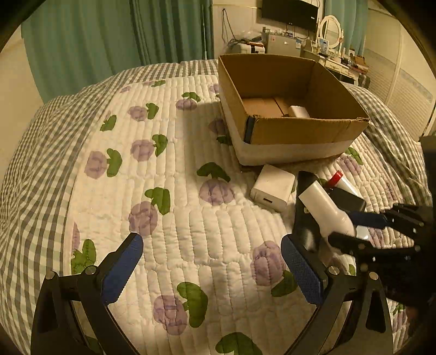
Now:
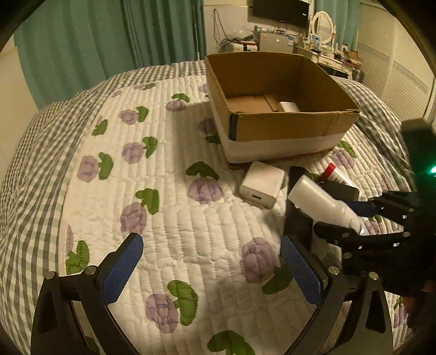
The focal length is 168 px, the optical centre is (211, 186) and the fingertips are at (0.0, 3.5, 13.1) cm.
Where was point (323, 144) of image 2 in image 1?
[332, 151]
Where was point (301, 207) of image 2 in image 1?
[311, 212]
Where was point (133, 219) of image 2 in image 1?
[142, 219]
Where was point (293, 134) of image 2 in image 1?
[304, 139]
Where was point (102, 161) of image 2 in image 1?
[110, 157]
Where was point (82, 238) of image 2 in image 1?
[89, 237]
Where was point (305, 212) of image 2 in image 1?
[313, 217]
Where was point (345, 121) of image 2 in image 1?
[355, 129]
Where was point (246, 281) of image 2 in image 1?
[256, 283]
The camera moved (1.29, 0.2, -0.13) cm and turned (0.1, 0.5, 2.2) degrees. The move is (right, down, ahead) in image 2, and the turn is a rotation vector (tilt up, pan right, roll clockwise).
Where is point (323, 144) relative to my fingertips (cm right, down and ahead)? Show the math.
Same point in image 1: (332, 151)
Lens distortion: too large to triangulate
Depth ≈ 21.7 cm
Right of the camera ≈ 17.7 cm
Down from the camera ≈ -6.6 cm
From the fingertips = (right, down, depth) − fingertips = (17.7, -6.6, 21.7) − (0.0, 3.5, 13.1) = (17.7, -10.1, 8.6) cm
Between the fingers? no
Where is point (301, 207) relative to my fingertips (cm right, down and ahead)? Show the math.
Same point in image 1: (311, 212)
Lens distortion: too large to triangulate
Depth ≈ 16.7 cm
Right of the camera ≈ 10.0 cm
Down from the camera ≈ 2.2 cm
From the fingertips = (right, down, depth) − fingertips = (10.0, 2.2, 16.7) − (0.0, 3.5, 13.1) = (10.0, -1.3, 3.6) cm
Between the fingers? no
